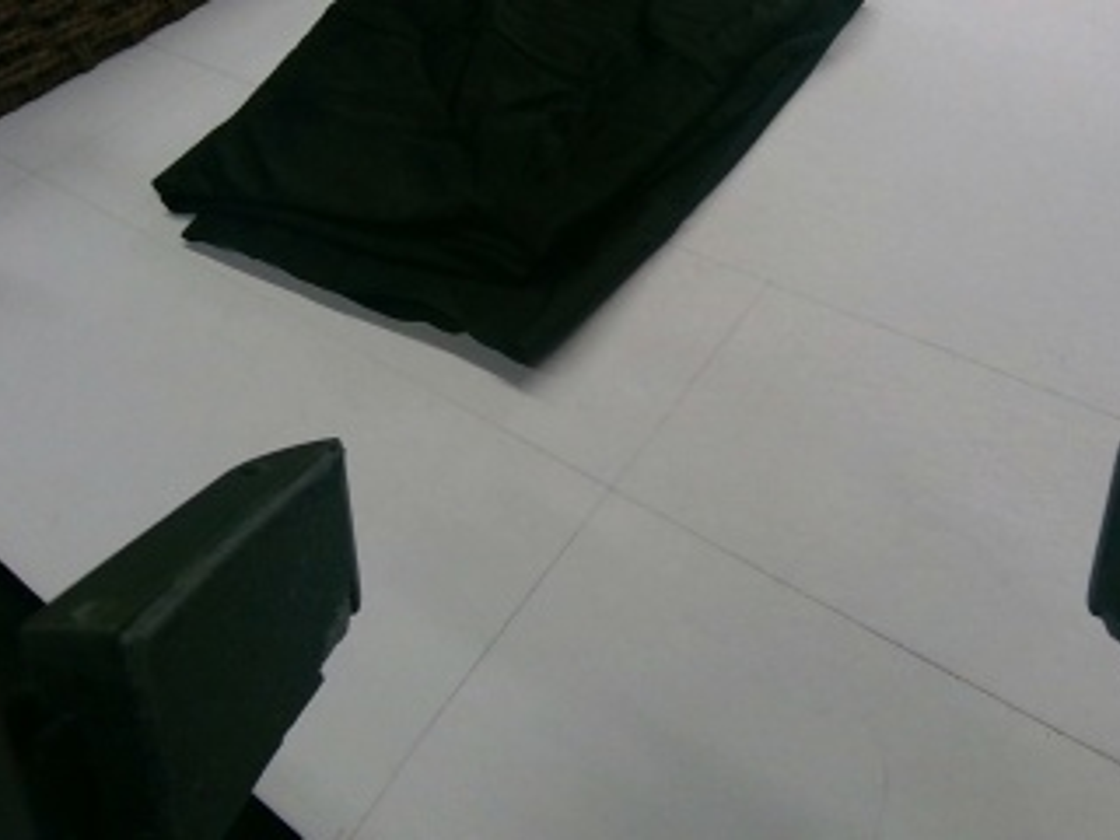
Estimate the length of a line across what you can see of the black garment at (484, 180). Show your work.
Actual span ≈ 22.2 cm
Endpoints: (159, 180), (719, 180)
Span in pixels = 719 − 159 = 560 px
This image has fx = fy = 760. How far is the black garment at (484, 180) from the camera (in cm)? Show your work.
Depth = focal length × actual span ÷ span in pixels = 760 × 22.2 ÷ 560 = 30.1 cm
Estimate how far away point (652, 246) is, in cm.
26.9
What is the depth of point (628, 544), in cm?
20.4
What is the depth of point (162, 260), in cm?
28.5
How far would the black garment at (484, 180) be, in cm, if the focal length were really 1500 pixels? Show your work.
Depth = focal length × actual span ÷ span in pixels = 1500 × 22.2 ÷ 560 = 59.5 cm
